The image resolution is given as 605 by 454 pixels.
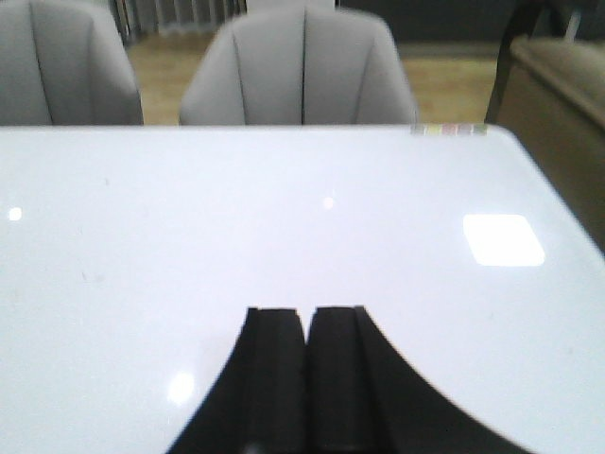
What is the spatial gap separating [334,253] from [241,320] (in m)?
0.151

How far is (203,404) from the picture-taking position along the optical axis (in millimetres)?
81

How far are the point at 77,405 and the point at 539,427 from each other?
16.31 inches

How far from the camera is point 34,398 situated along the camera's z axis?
17.04 inches

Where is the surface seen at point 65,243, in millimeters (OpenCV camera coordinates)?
(-301, 35, 605)

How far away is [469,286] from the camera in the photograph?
21.46 inches

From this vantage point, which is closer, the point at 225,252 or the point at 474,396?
the point at 474,396

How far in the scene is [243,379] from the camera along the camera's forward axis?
8.8 cm

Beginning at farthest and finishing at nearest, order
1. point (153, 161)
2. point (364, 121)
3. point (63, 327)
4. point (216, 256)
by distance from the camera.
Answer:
1. point (364, 121)
2. point (153, 161)
3. point (216, 256)
4. point (63, 327)

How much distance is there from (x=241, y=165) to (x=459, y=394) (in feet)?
1.539

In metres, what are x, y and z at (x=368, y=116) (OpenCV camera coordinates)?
(0.140, -0.202, 0.950)

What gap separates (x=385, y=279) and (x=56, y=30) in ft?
3.124

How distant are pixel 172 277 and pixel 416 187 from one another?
377mm

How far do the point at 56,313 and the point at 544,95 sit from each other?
142.5 centimetres

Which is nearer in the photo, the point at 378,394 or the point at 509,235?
the point at 378,394

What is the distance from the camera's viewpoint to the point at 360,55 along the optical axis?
932 mm

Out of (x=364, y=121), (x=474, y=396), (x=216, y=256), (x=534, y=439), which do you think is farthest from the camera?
(x=364, y=121)

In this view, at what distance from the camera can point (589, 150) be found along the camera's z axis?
119.5 centimetres

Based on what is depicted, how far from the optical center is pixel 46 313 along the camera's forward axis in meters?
0.513

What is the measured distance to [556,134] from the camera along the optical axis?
4.403 feet

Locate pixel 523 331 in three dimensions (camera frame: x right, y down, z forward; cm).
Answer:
(23.6, 12.2, 49.6)

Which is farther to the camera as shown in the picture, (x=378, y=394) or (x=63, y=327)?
(x=63, y=327)

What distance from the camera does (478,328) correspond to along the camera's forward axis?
1.633 feet
